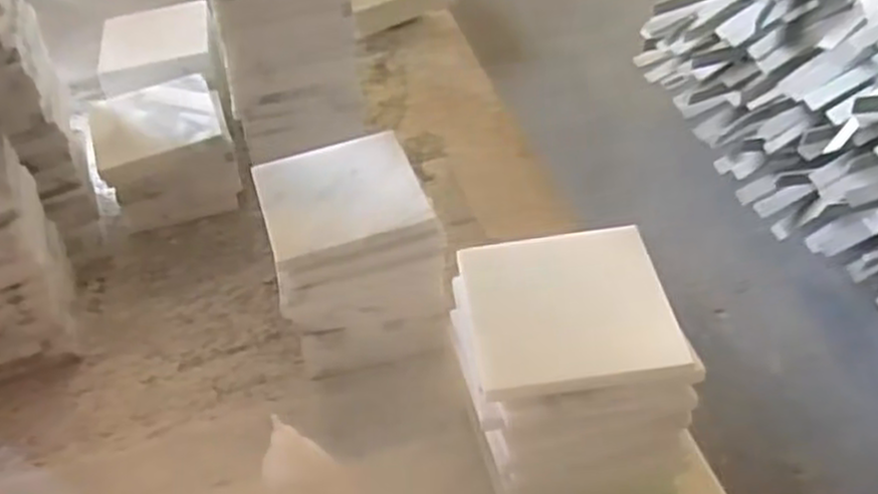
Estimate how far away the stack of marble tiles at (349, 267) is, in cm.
55.5
